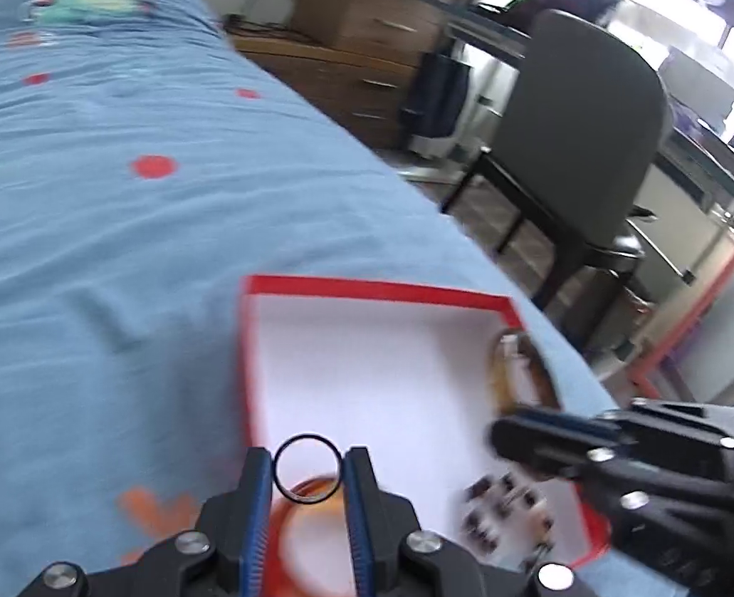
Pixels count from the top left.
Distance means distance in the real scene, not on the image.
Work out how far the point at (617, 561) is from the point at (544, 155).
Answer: 88.1 cm
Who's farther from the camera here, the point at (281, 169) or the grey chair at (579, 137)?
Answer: the grey chair at (579, 137)
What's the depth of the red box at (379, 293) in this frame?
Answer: 29.7 cm
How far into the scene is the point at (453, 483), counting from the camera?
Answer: 24.7 cm
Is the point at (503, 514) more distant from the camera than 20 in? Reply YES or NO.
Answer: NO
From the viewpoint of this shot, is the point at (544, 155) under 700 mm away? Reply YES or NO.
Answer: NO
